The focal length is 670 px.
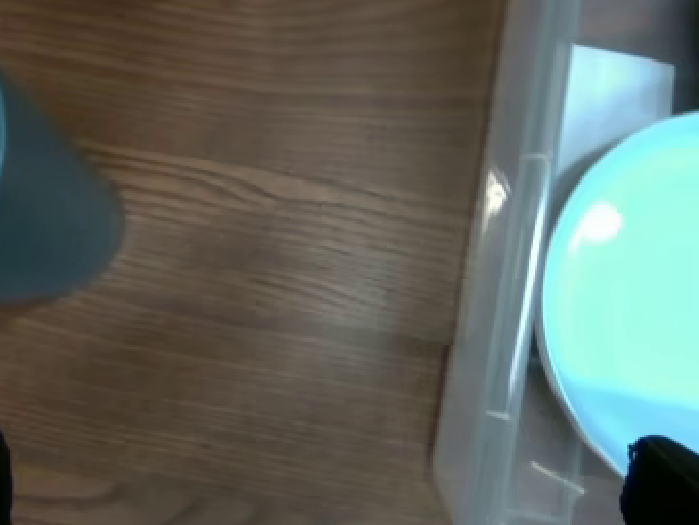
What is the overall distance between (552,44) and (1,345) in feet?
0.92

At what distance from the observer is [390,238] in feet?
1.11

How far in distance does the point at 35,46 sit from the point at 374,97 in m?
0.18

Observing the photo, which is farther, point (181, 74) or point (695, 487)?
point (181, 74)

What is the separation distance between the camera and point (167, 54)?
337 millimetres

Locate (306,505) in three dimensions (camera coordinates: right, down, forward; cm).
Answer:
(-2.1, 11.6, 32.4)

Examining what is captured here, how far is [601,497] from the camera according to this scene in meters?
0.33

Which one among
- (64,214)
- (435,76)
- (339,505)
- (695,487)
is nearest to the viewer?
(695,487)

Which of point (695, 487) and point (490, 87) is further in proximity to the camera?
point (490, 87)

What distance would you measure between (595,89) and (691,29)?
0.07m

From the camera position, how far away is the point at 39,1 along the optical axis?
0.33m

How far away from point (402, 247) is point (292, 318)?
2.60 inches

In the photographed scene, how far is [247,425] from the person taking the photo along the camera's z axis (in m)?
0.33

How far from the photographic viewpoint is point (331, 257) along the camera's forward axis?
0.34m

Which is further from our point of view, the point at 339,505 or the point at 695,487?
the point at 339,505

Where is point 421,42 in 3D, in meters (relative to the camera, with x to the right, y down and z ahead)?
(0.038, -0.117, 0.348)

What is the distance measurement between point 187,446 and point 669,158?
271 mm

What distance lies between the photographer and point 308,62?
0.34 m

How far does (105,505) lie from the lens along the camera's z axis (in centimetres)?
31.6

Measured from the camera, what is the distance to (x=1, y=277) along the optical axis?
20.6 cm

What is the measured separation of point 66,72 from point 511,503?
30.9cm

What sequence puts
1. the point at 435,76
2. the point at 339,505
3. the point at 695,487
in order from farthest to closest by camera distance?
the point at 435,76, the point at 339,505, the point at 695,487

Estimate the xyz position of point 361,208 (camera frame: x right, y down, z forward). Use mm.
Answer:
(6, -28, 338)
